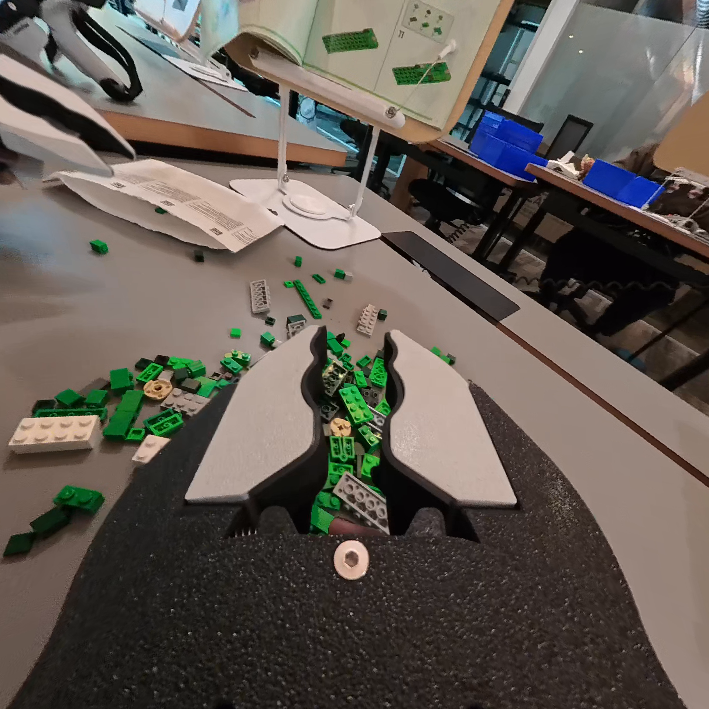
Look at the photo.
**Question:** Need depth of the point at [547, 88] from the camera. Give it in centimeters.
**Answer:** 286.1

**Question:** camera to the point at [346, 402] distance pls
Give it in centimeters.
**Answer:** 23.1

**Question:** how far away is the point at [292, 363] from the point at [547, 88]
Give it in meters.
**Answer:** 4.209

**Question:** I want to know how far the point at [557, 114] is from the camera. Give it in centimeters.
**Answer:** 287.3

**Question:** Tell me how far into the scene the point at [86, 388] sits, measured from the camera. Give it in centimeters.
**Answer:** 18.9

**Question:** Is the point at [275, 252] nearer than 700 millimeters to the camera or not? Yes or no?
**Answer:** Yes.

